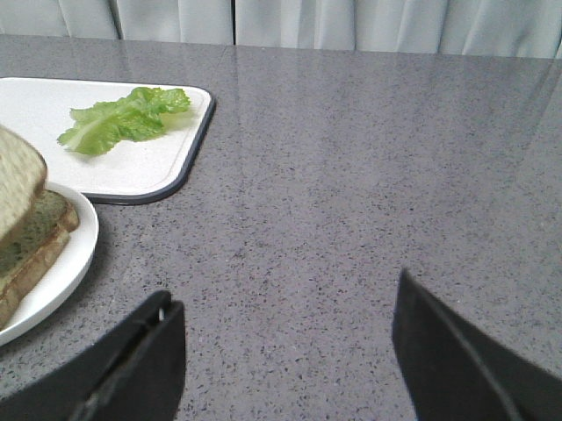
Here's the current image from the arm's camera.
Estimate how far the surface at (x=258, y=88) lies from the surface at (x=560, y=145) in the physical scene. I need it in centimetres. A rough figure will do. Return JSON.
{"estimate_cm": 38}

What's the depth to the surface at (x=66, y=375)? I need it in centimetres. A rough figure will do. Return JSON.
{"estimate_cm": 7}

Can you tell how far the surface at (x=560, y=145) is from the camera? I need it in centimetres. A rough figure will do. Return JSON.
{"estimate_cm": 50}

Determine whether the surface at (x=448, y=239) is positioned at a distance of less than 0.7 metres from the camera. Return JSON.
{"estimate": true}

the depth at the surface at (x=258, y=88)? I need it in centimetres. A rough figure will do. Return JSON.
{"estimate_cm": 60}

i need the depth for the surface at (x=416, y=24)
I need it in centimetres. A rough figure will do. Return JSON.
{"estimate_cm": 70}

